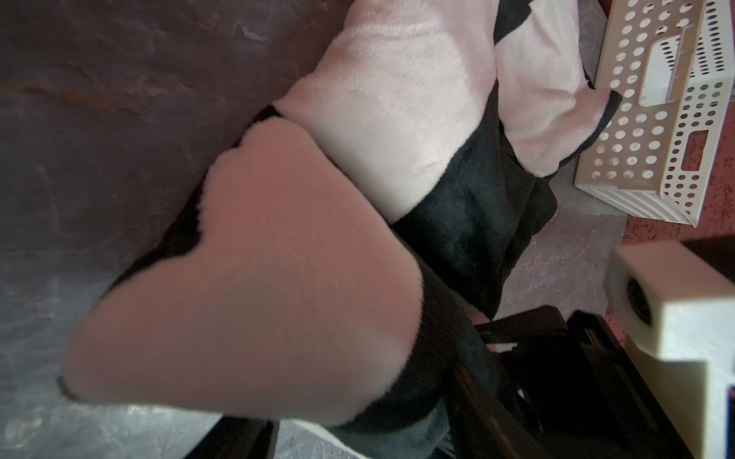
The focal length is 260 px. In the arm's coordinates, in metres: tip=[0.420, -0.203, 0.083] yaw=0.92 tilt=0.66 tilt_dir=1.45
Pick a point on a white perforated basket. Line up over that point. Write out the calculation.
White perforated basket: at (667, 62)
Where the gripper would land: (299, 301)
Gap right in the picture ~ 0.394 m
Gap up in the picture ~ 0.188 m
Picture right, in the arm's axes = (cos(yaw), sin(yaw)) = (cos(0.92), sin(0.92)) = (0.606, 0.796)
Picture up, in the arm's axes = (-sin(yaw), cos(yaw)) = (-0.796, 0.606)
Move = gap right * picture right + gap up * picture up = 0.394 * (0.606, 0.796) + 0.188 * (-0.796, 0.606) = (0.089, 0.428) m
New position = tip + move = (0.420, -0.203) + (0.089, 0.428) = (0.509, 0.225) m
Distance to move = sqrt(0.089**2 + 0.428**2) = 0.437 m
Lined up already (within 0.02 m)? 0.437 >= 0.02, so no
